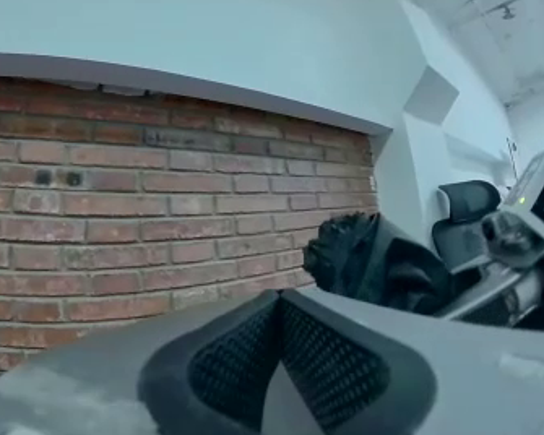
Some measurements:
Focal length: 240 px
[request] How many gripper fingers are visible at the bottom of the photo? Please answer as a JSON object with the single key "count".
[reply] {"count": 2}
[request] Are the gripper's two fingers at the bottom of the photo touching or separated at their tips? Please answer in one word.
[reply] Touching
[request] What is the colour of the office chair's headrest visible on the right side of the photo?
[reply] Black
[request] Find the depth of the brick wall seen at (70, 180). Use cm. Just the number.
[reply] 44.6
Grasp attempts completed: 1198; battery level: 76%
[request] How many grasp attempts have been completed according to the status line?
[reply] 1198 grasp attempts
